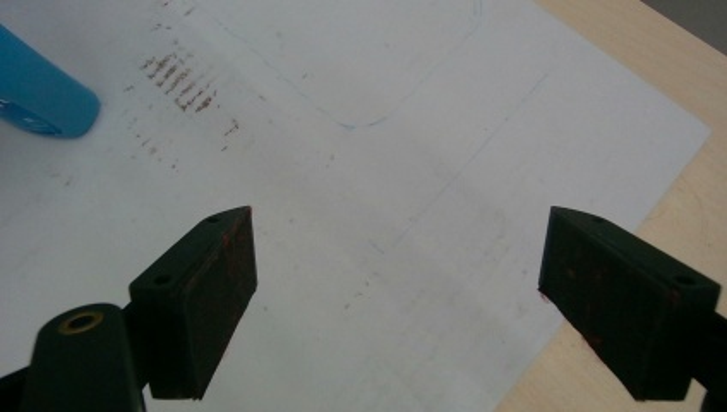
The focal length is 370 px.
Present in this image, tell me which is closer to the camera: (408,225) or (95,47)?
(408,225)

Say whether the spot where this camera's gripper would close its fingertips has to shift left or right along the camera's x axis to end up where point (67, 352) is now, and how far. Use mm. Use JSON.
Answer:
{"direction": "left", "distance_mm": 54}

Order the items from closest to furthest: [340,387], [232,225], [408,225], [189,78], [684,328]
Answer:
[684,328] < [232,225] < [340,387] < [408,225] < [189,78]

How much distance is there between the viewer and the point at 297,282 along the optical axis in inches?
10.98

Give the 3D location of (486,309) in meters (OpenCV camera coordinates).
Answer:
(0.091, 0.076, 0.273)

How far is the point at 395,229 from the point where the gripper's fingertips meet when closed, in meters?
0.177

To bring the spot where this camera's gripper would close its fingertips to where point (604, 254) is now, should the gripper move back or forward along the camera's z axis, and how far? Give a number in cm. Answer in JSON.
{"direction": "back", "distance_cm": 3.5}

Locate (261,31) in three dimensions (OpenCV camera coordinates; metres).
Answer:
(-0.091, -0.156, 0.333)

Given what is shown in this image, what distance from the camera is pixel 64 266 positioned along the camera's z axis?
11.16 inches

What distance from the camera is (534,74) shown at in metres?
0.320

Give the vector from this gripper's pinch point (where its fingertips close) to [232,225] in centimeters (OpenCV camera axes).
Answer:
(-3.9, -0.2, -2.6)

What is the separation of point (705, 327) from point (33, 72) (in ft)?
1.211

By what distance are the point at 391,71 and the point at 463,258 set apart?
0.169m

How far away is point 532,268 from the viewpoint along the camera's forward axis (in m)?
0.280

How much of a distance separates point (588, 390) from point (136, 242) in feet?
1.148

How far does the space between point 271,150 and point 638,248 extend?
10.61 inches

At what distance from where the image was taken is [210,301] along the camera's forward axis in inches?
2.93

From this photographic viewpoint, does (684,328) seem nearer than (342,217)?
Yes

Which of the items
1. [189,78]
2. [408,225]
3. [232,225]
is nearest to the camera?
[232,225]

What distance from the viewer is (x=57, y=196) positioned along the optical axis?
0.297 meters

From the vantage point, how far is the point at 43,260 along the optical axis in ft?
0.935

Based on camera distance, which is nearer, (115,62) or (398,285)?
(398,285)

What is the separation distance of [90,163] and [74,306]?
0.372 feet

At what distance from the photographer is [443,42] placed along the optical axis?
12.94 inches

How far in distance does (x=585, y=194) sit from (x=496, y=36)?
157 mm

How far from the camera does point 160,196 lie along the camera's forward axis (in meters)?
0.296

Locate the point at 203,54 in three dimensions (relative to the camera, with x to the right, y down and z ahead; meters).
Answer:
(-0.141, -0.134, 0.328)
